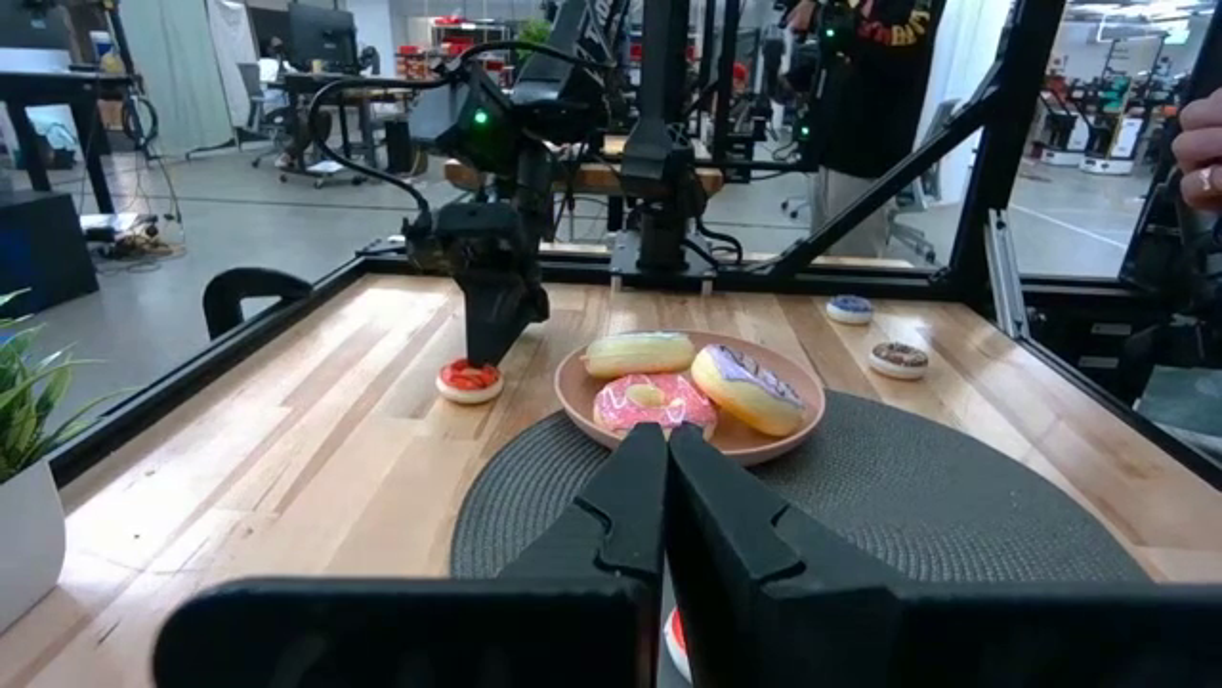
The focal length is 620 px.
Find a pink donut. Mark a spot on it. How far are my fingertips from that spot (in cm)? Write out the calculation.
Where the fingertips would meet: at (673, 458), depth ~ 11.0 cm
Pink donut: at (659, 398), depth ~ 40.7 cm
Forward = object depth - fingertip depth = 40.7 - 11.0 = 29.7 cm
Right of the fingertips ~ 1.9 cm
Down from the fingertips ~ 1.2 cm
Distance = sqrt(forward**2 + right**2 + down**2) = sqrt(29.7**2 + 1.9**2 + 1.2**2) = 29.8 cm
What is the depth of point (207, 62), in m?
4.39
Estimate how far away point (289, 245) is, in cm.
319.1
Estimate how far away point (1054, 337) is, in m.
0.70
